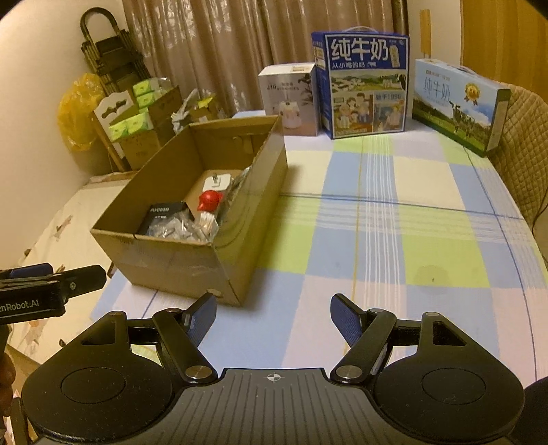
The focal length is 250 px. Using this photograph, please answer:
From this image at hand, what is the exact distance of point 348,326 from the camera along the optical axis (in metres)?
0.104

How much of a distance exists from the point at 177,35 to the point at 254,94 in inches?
29.72

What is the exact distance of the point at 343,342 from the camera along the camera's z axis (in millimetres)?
284

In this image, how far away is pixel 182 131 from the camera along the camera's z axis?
0.491 m

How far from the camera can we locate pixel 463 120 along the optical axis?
492mm

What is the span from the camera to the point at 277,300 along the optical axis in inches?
13.33

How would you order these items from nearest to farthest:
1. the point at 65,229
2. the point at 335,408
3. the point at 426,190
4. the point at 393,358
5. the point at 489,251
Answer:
the point at 335,408
the point at 393,358
the point at 489,251
the point at 426,190
the point at 65,229

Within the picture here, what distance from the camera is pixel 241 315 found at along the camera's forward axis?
1.083ft

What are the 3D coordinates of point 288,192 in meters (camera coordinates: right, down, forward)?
(0.029, -0.088, 0.497)

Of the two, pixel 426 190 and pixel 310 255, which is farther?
pixel 426 190

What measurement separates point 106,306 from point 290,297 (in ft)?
1.037

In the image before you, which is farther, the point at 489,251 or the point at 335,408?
the point at 489,251

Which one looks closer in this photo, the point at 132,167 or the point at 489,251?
the point at 489,251

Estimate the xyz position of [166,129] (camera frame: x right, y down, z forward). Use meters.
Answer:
(-0.564, -0.563, 1.182)

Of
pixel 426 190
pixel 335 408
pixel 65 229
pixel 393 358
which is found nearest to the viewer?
pixel 335 408

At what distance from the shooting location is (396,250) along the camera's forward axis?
36.3 cm

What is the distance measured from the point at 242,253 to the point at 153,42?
2.009 metres

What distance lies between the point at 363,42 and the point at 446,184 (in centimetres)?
36.6

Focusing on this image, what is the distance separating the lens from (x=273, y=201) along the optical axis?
1.479 ft

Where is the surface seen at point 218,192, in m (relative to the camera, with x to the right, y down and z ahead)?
(-0.108, -0.087, 0.485)

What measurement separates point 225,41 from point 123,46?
853 millimetres

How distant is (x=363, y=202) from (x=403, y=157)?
0.678ft

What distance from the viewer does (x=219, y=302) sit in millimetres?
341
